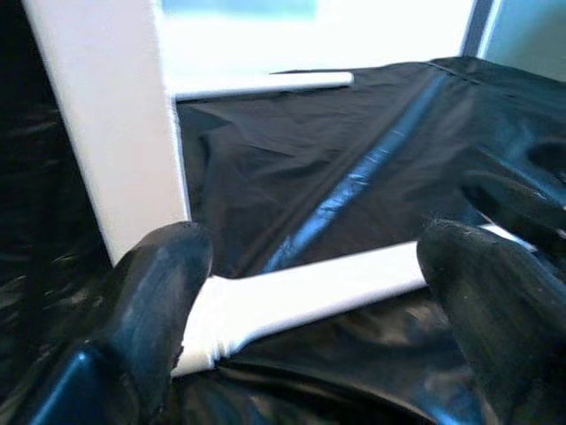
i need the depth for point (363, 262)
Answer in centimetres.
About 27.4 centimetres.
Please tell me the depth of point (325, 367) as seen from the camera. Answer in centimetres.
About 22.8 centimetres.
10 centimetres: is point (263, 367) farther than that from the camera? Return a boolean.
True
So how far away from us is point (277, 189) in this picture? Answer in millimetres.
About 391 millimetres.
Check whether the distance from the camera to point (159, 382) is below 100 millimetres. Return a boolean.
True
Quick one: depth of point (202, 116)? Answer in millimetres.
About 548 millimetres.
